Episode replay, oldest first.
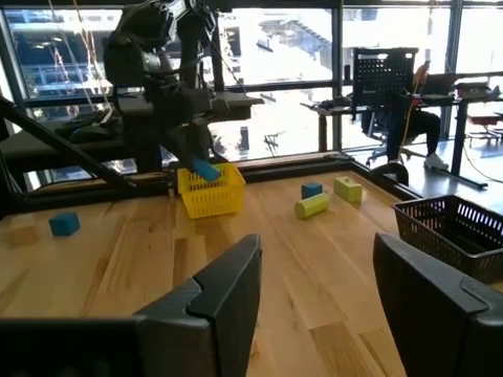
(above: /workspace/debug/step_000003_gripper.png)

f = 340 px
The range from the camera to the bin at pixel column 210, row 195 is 0.6 metres.
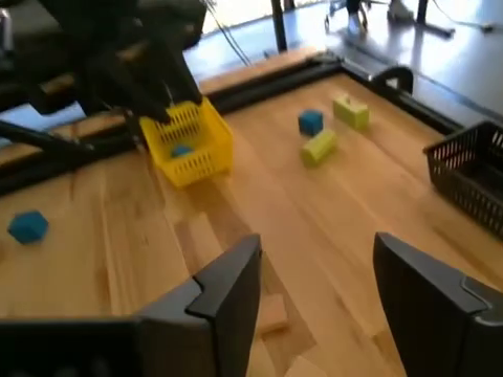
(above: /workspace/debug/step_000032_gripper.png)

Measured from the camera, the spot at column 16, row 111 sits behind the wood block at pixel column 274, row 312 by 0.5 metres.
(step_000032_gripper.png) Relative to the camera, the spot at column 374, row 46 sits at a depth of 2.8 metres.
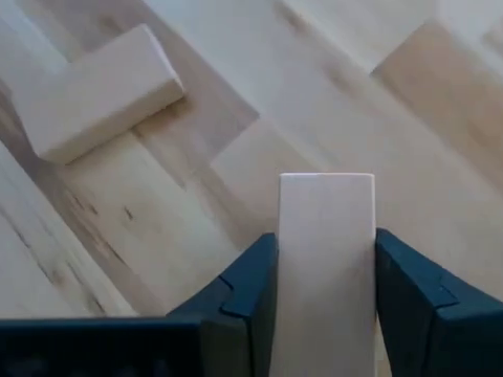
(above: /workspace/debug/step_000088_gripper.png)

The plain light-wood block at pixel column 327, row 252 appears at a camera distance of 0.1 metres.
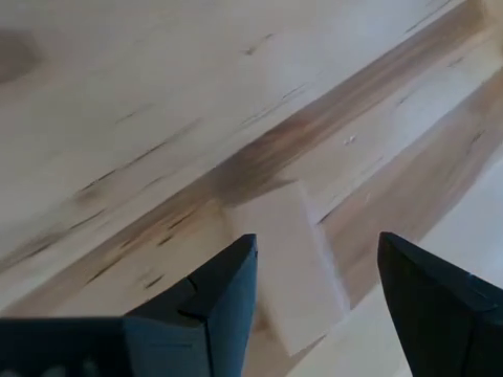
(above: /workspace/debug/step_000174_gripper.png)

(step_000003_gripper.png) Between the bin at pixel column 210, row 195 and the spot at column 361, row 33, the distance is 3.6 metres.
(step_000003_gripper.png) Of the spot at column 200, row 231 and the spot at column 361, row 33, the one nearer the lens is the spot at column 200, row 231.
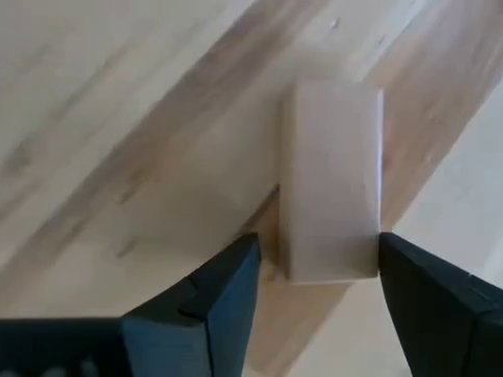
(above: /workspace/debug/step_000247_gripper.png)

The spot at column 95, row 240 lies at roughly 0.1 metres from the camera.
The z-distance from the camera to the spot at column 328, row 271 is 0.1 metres.
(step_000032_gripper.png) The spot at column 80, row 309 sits 0.4 metres from the camera.
